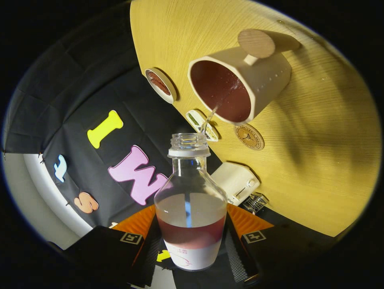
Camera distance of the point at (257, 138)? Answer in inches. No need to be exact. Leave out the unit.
12
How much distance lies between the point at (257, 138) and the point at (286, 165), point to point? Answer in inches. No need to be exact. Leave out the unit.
5
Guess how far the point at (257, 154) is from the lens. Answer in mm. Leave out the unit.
378
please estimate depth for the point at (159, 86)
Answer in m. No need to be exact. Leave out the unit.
0.55
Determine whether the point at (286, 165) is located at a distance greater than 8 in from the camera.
yes
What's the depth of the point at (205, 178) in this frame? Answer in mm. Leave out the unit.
103
